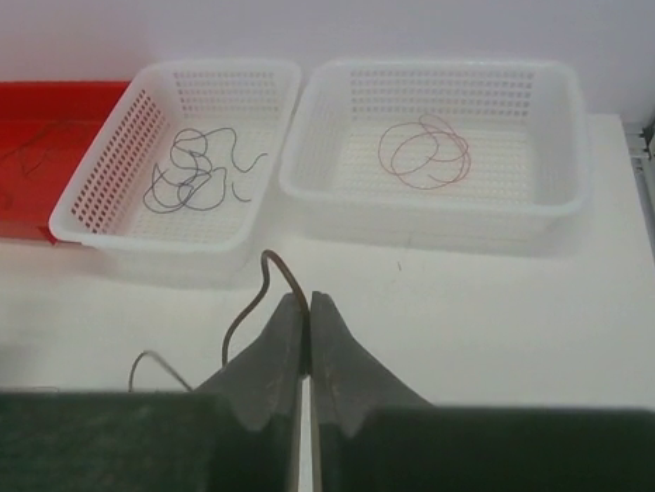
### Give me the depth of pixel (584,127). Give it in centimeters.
66.4 centimeters.

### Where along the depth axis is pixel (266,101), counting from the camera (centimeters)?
85.1 centimeters.

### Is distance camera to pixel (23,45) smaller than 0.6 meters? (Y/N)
N.

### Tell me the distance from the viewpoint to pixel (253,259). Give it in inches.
28.7 inches.

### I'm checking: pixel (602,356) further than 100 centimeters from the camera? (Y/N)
N.

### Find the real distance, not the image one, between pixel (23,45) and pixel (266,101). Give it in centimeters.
41.5 centimeters.

